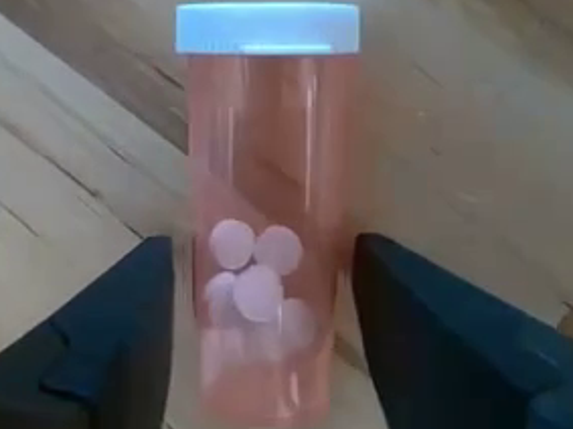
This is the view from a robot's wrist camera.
Question: 1 cm wide hole, the pink bottle at 262,219 pass or not
[A] Yes [B] No
Answer: B

Question: Give an estimate of the overall length of the pink bottle at 262,219.
[A] 6.6 cm [B] 3.6 cm [C] 2.0 cm [D] 12.1 cm
Answer: A

Question: please estimate depth for the pink bottle at 262,219
[A] 10.0 cm [B] 6.0 cm [C] 3.6 cm [D] 2.1 cm
Answer: A

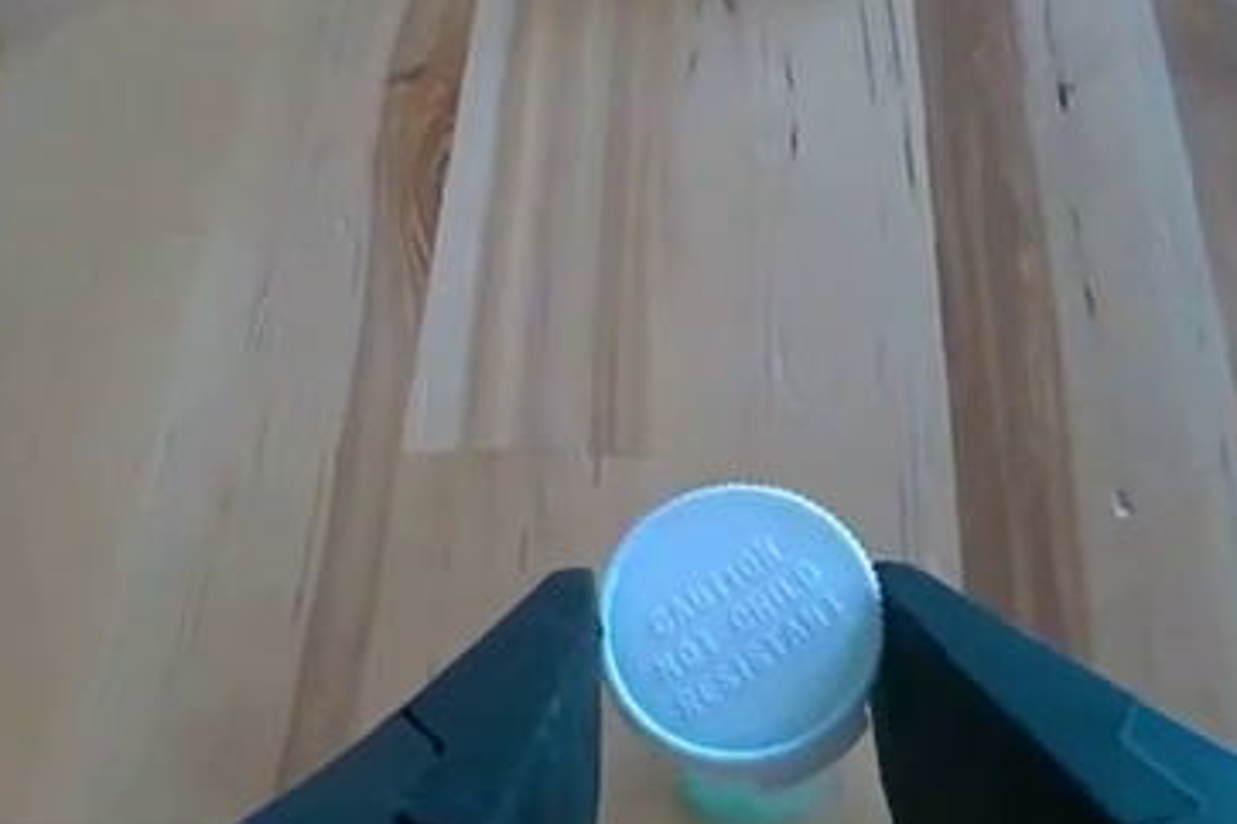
Question: 4 cm wide hole, the white cap at 736,620 pass or not
[A] Yes [B] No
Answer: A

Question: please estimate depth for the white cap at 736,620
[A] 4.7 cm [B] 9.6 cm [C] 20.0 cm
Answer: B

